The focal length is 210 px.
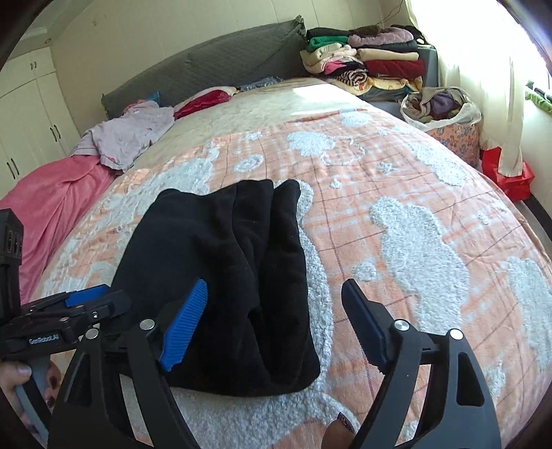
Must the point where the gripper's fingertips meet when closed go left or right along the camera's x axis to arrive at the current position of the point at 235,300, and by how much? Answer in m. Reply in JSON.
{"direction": "left", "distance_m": 0.024}

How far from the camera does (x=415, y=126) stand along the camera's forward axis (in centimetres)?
94.8

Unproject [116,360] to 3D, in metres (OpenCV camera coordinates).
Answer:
(-0.061, 0.051, 0.052)

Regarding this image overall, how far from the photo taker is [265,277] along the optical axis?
139 millimetres

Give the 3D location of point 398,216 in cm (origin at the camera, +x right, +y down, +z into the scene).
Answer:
(14.1, -1.2, 21.3)

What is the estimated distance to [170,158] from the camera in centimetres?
59.8

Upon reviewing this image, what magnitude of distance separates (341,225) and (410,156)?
207mm

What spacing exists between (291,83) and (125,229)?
4.374 feet

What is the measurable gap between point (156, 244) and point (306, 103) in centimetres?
74.9

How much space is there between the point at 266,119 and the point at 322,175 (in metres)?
0.440

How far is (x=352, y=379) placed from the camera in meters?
0.116

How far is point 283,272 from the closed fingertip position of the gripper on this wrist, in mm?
13

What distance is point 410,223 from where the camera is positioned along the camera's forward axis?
201mm

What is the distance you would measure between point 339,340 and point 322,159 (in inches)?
11.43

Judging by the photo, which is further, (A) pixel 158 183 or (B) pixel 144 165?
(B) pixel 144 165

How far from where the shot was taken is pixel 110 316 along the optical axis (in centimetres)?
11.3

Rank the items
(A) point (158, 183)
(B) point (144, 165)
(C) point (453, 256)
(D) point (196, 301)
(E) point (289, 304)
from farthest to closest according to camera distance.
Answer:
(B) point (144, 165), (A) point (158, 183), (C) point (453, 256), (E) point (289, 304), (D) point (196, 301)

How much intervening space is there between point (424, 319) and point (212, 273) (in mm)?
174

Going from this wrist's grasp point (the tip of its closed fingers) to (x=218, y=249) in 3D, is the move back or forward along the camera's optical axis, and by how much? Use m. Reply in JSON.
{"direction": "forward", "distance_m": 0.032}

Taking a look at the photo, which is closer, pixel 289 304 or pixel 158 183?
pixel 289 304

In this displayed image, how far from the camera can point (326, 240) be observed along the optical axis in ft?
0.713

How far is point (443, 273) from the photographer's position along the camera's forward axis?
15.0 cm

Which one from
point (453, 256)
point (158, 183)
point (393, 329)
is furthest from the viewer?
point (158, 183)

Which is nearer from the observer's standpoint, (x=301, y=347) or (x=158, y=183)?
(x=301, y=347)

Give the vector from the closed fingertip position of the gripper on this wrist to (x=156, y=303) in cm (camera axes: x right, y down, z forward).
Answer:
(-9.0, 2.1, 0.5)

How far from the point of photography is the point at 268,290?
130 mm

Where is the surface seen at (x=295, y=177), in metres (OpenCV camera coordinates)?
(0.033, -0.076, 0.319)
